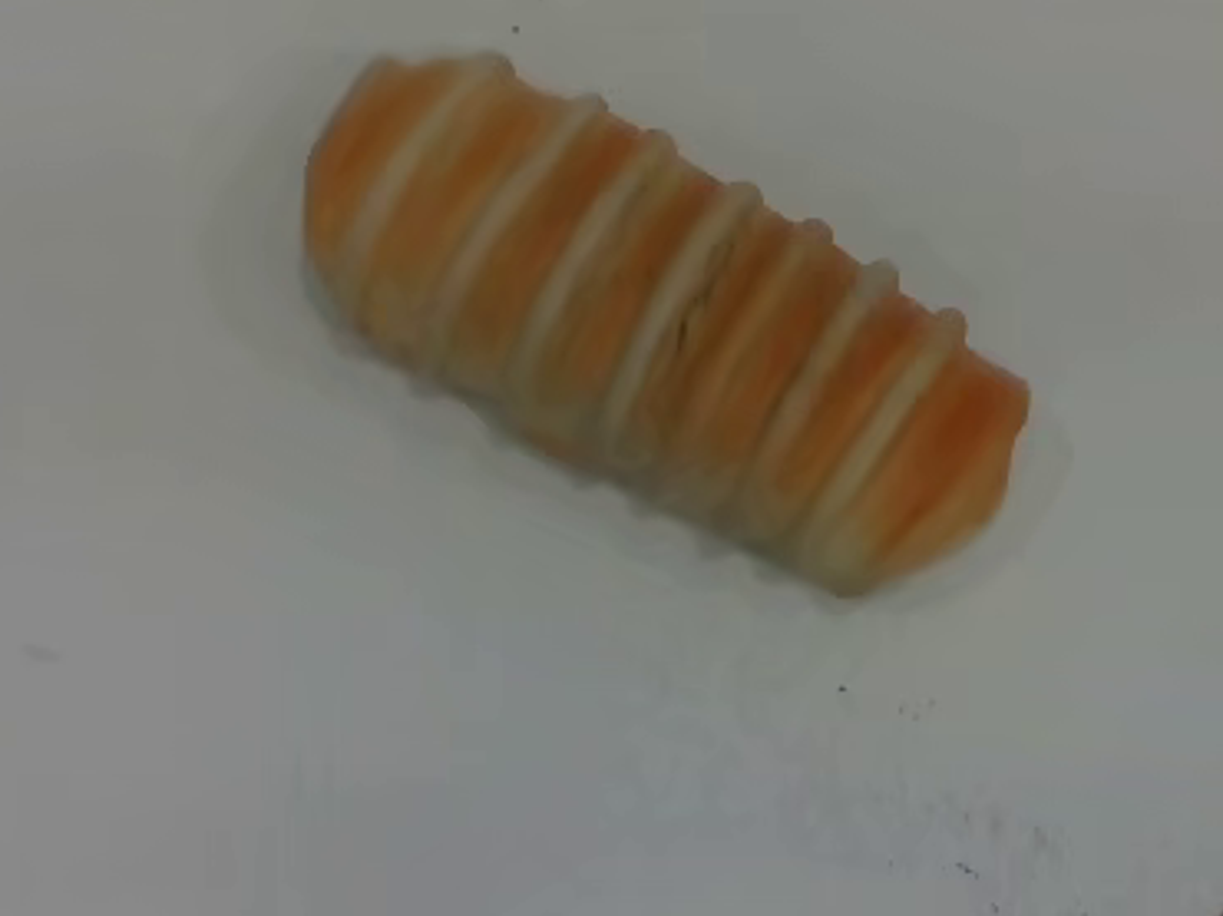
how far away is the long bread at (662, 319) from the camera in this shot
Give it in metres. Roughly 0.341 metres.
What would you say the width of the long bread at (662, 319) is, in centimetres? 5.8 centimetres or so.
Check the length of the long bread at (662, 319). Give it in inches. It's about 5.2 inches long.
